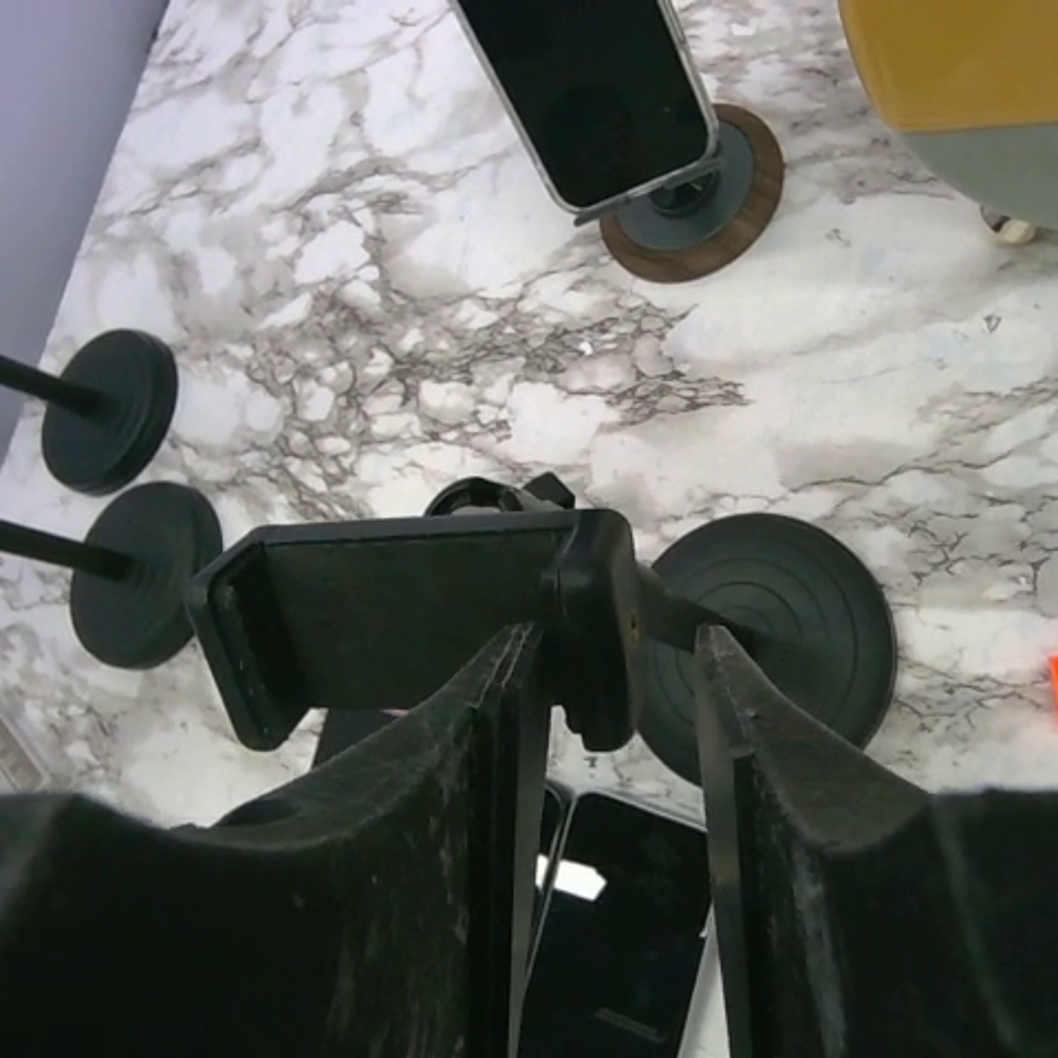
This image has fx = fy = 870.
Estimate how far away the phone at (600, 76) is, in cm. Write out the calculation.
Actual size ≈ 7.2 cm
Endpoints: (511, 112), (681, 45)
Apparent size = √((681 - 511)² + (112 - 45)²) = 183 px
Depth = focal length × actual size / apparent size = 870 × 7.2 / 183 = 34.2 cm
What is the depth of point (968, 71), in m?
0.243
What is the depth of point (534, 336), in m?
0.437
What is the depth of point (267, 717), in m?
0.152
